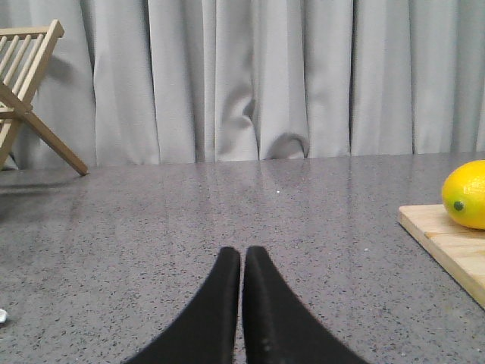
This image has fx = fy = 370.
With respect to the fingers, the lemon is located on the right.
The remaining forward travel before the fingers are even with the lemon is 8.1 inches.
